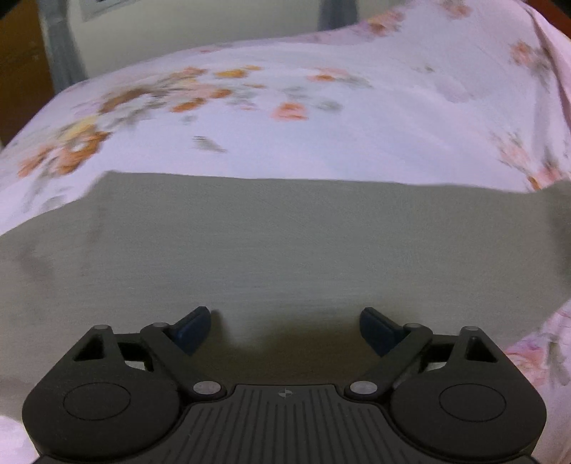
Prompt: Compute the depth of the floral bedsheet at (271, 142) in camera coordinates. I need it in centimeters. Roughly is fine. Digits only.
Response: 30

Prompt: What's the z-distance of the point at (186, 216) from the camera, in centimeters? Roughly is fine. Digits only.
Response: 20

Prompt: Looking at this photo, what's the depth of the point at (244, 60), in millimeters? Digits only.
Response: 566

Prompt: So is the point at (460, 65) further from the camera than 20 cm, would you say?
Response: Yes

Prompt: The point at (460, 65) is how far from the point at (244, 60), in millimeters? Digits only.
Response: 528

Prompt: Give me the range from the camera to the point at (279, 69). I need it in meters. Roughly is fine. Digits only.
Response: 0.49

